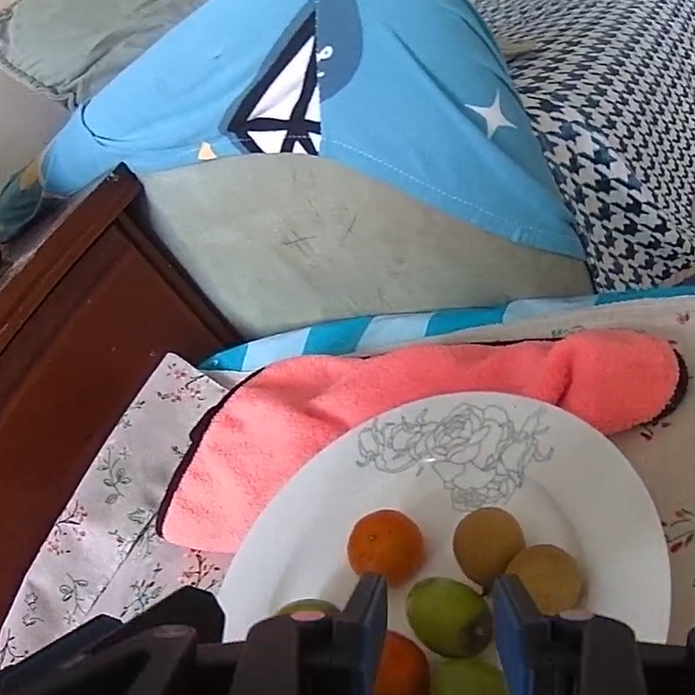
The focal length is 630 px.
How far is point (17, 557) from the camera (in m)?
0.38
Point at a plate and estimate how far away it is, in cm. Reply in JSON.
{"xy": [439, 457], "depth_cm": 28.4}
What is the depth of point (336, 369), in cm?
37.7
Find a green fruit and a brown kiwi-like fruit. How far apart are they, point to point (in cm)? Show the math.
Green fruit: pixel (449, 617), depth ≈ 21.1 cm
Brown kiwi-like fruit: pixel (486, 541), depth ≈ 22.3 cm
Difference in the image plane ≈ 2.8 cm
Depth difference = 22.3 - 21.1 = 1.2 cm
Total distance = √(difference in the image plane² + depth difference²) = √(2.8² + 1.2²) = 3.0 cm
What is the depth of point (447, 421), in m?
0.29
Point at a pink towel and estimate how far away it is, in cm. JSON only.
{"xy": [612, 378], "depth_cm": 25.8}
